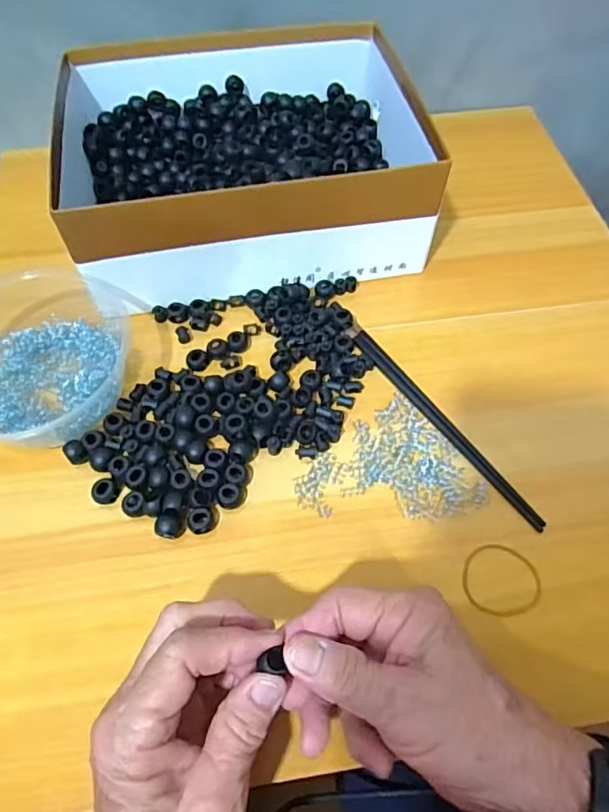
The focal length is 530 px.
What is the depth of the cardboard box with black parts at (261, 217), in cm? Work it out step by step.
Edges: (48, 202), (450, 159)
Real size ≈ 35.8 cm
Size in pixels = sqrt((450 - 48)^2 + (202 - 159)^2) = 404 px
Depth = focal length * real size / size in pixels = 530 * 35.8 / 404 = 47.0 cm
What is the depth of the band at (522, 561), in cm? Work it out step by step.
Edges: (461, 580), (541, 580)
Real size ≈ 5.1 cm
Size in pixels = 541 - 461 = 80 px
Depth = focal length * real size / size in pixels = 530 * 5.1 / 80 = 33.8 cm
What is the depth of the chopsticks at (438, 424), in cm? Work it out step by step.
Edges: (349, 328), (543, 529)
Real size ≈ 20.9 cm
Size in pixels = sqrt((543 - 349)^2 + (529 - 328)^2) = 279 px
Depth = focal length * real size / size in pixels = 530 * 20.9 / 279 = 39.7 cm
